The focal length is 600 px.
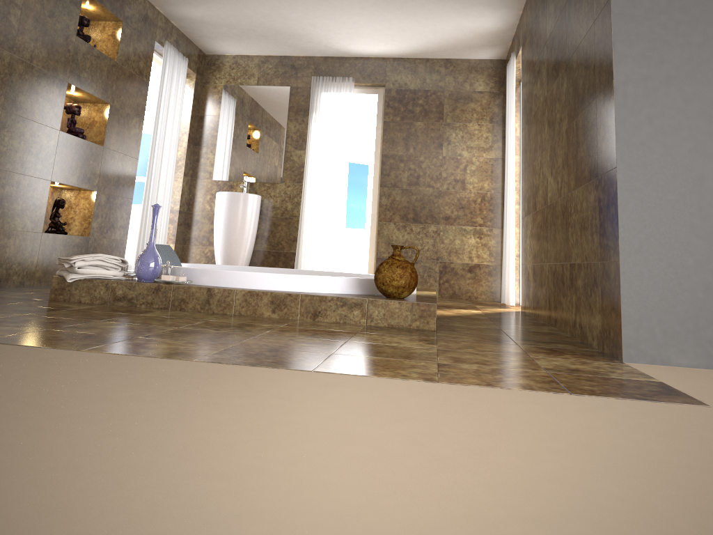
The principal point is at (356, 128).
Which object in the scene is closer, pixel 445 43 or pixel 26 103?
pixel 26 103

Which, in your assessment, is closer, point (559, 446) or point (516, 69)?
point (559, 446)

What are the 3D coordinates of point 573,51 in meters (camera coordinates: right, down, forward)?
(1.14, -0.40, 3.15)

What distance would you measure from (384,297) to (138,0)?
143 inches

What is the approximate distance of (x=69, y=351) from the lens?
1690 millimetres

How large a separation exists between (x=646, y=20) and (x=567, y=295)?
1456 mm

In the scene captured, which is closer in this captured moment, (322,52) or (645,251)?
(645,251)

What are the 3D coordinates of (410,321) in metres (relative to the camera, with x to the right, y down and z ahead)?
(0.26, 0.92, 2.89)

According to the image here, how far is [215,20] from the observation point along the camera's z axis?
585 centimetres

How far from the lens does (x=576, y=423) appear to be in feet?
4.03

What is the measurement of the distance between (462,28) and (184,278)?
11.7 feet

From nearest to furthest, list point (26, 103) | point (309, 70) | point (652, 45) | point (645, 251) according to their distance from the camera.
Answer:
1. point (645, 251)
2. point (652, 45)
3. point (26, 103)
4. point (309, 70)

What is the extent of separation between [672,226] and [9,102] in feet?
12.1

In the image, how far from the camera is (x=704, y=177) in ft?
7.49

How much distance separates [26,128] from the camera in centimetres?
391

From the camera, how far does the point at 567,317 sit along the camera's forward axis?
3.08 meters

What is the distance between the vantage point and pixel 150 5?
18.1ft

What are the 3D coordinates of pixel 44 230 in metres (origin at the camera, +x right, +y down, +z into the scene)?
(-2.37, 0.77, 4.58)

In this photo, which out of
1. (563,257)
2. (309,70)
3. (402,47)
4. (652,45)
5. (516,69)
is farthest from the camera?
(309,70)

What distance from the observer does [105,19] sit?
5.04 m

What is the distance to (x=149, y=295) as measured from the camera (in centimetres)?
307

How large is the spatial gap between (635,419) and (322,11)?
4.60 meters

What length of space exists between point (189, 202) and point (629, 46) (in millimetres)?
5124
